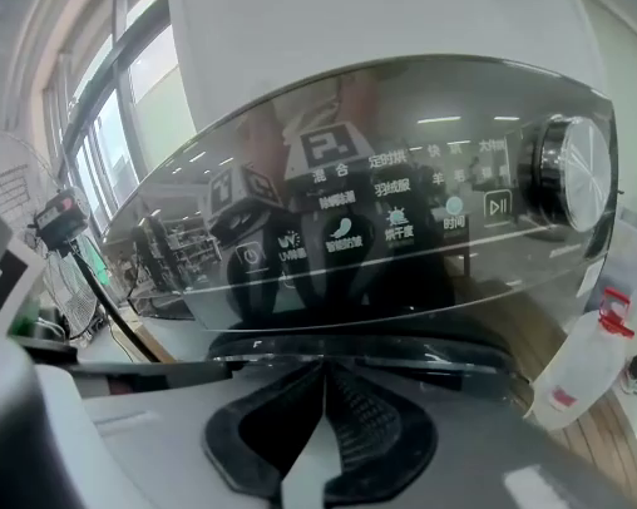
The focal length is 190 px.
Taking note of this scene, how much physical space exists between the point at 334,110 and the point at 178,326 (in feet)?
0.794

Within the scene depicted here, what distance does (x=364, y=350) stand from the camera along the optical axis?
112 millimetres

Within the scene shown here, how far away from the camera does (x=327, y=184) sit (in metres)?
0.083

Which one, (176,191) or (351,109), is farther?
(176,191)

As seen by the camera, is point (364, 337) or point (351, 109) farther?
point (364, 337)

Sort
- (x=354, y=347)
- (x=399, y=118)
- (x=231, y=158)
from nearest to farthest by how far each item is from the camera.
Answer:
(x=399, y=118) < (x=231, y=158) < (x=354, y=347)

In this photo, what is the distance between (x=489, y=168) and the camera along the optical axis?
0.064 meters

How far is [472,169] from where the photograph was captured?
0.220ft

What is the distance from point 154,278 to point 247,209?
136 millimetres

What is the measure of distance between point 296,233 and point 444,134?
0.082m

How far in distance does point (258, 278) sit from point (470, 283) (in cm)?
12.5

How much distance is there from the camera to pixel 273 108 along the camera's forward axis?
2.92 inches

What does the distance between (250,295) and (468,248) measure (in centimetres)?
13.2

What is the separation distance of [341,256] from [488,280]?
8.7 cm

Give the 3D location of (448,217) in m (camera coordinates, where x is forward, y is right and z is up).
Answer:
(0.077, 0.060, 0.018)

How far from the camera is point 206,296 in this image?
0.442 feet

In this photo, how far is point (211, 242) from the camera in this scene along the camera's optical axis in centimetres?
11.0

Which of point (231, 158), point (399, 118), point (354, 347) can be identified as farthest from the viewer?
point (354, 347)

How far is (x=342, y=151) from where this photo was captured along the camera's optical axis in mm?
76

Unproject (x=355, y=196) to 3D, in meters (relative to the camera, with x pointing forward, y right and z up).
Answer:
(0.083, 0.016, 0.026)

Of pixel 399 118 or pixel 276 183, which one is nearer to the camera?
pixel 399 118

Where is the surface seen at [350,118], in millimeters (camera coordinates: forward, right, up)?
(70, 13, 57)

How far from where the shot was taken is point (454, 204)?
0.245 ft
